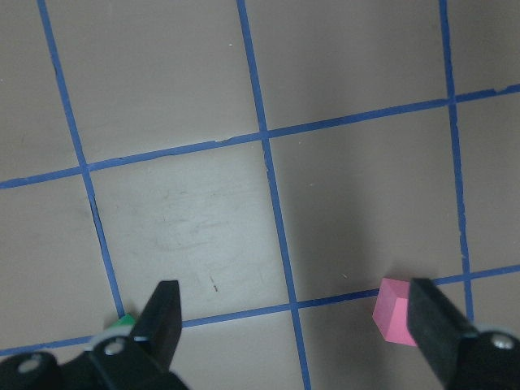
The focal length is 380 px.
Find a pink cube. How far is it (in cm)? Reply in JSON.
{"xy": [391, 312], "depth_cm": 46.0}
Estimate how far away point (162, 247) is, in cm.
50.8
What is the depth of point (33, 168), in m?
0.488
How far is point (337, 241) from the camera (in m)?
0.505
